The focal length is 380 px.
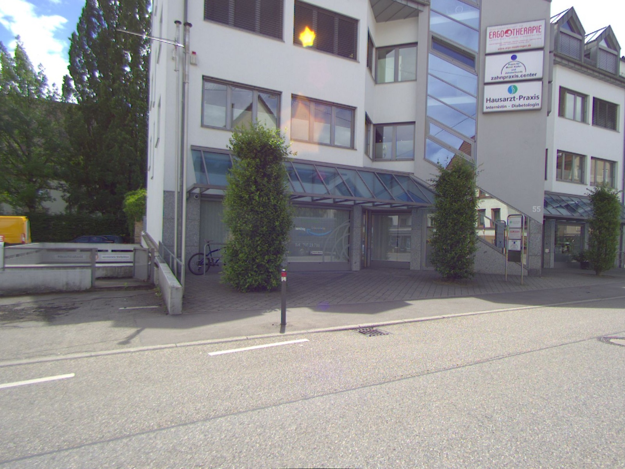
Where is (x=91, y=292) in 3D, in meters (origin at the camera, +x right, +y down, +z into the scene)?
(-4.75, 1.19, 8.37)

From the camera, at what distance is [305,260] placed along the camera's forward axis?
14.0 meters

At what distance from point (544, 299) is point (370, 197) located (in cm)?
593

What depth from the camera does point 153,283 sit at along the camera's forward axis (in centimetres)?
976

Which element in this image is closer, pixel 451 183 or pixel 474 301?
pixel 474 301

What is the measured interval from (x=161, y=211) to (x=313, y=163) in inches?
213

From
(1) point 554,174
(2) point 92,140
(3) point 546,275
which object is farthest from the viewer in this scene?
(2) point 92,140

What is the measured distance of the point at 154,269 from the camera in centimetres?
1008

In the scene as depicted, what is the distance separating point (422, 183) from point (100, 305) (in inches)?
480

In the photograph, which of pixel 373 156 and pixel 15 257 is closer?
pixel 15 257

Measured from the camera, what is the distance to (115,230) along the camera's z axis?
34.8 m

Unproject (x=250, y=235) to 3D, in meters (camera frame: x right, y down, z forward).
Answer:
(-1.46, 0.02, 9.15)

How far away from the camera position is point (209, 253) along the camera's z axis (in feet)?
37.8

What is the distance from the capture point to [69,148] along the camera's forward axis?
117 feet

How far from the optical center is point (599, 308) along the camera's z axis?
829 cm

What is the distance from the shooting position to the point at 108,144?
35.7 metres

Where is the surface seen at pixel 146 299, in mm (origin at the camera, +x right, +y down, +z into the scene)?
(-3321, 1261, 7779)

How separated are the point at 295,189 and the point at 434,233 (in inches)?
184

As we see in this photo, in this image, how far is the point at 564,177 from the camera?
2065 centimetres

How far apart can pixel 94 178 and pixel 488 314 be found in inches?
1720

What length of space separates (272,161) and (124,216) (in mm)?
30327

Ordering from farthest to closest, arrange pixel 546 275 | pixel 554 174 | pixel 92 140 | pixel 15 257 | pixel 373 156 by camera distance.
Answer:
pixel 92 140 > pixel 554 174 > pixel 373 156 > pixel 546 275 > pixel 15 257

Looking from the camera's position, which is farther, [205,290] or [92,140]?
[92,140]
